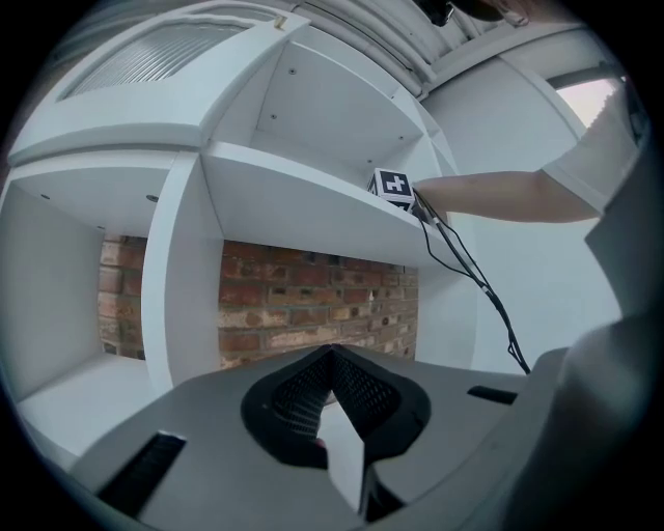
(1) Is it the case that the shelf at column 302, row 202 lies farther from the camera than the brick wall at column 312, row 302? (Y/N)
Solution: N
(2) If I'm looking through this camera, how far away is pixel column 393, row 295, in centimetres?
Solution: ~66.9 centimetres
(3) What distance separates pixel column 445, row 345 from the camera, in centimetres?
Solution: ~50.4 centimetres
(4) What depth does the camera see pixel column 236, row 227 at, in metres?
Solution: ~0.224 metres
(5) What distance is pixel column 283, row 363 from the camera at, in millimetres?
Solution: ~82 millimetres
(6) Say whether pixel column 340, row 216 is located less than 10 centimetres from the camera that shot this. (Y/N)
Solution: N
